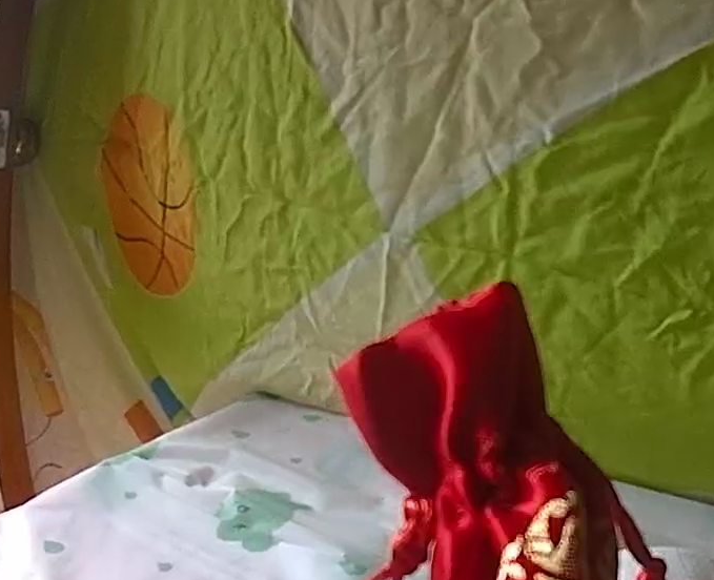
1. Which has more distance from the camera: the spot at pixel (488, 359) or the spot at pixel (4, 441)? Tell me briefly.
the spot at pixel (4, 441)
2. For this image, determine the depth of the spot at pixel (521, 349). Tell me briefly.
The depth is 4.2 inches.
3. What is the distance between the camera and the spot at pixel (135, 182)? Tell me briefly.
Its depth is about 20.9 inches.
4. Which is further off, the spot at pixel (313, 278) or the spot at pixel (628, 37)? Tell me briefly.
The spot at pixel (313, 278) is deeper.
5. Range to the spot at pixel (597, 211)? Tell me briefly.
12.9 inches or so.
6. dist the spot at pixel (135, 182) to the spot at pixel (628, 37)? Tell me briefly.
About 15.7 inches apart.
